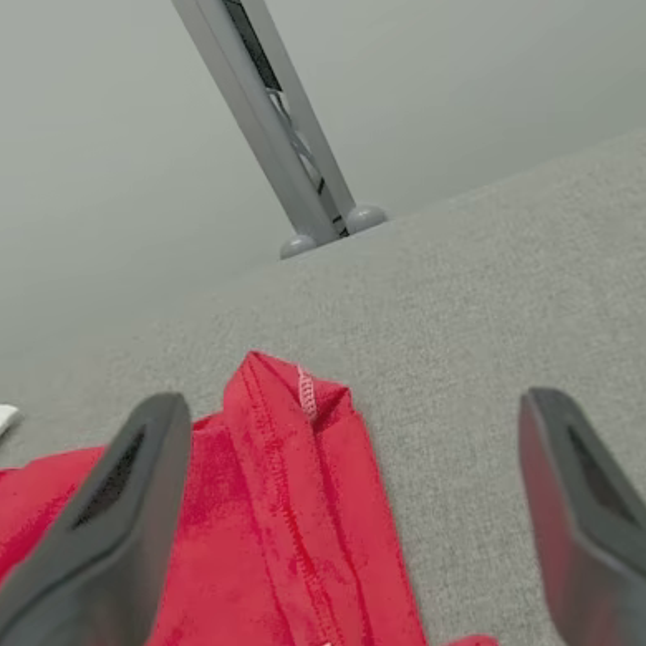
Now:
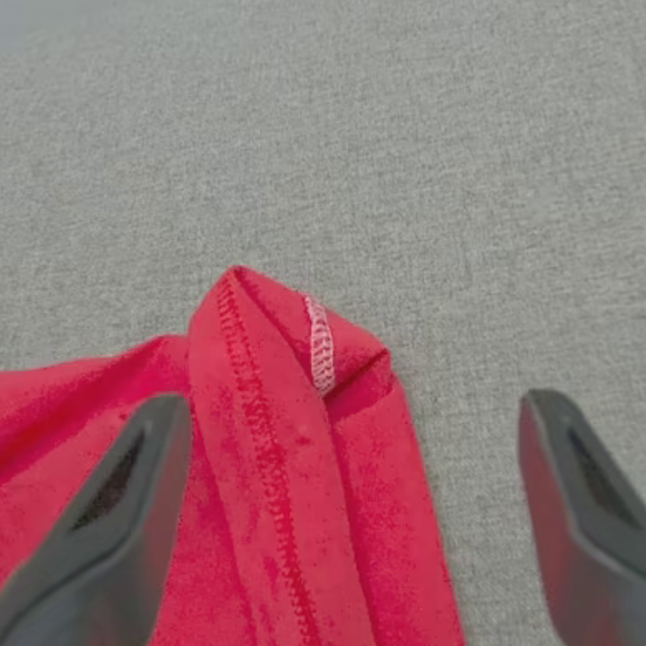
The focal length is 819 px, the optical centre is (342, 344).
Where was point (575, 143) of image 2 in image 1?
[549, 350]
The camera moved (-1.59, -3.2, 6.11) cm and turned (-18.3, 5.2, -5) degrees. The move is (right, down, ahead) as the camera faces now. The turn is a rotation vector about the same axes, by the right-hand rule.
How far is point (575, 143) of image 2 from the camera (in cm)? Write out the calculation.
Same point in image 1: (549, 350)
Lens distortion: small
With the camera's turn undone = (549, 350) rotated by (18.3, -5.2, 5) degrees = (489, 98)
Parallax in x = 489 − 575 = -86 px
Pixels from centre = 489 − 342 = 147 px
Depth = (focal length × move right − pixels from centre × move ahead) / parallax = (819 × (-1.59) − 147 × 6.11) / (-86) = (-1302.21 − 898.17) / (-86) = -2200.38 / (-86) = 25.6 cm
